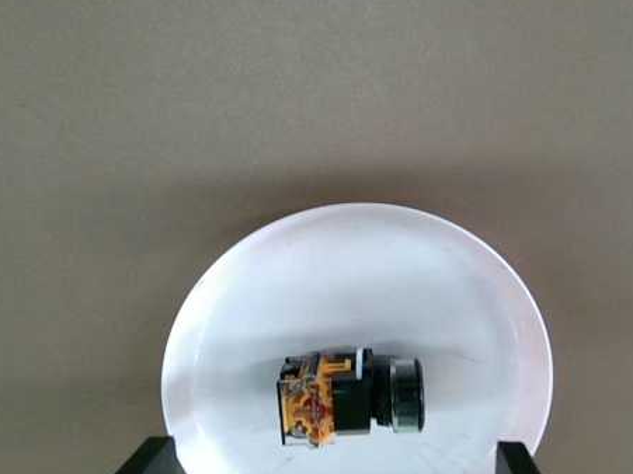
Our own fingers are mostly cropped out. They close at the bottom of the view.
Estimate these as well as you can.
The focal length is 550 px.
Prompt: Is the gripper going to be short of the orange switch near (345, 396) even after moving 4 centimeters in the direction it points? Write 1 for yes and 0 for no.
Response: 1

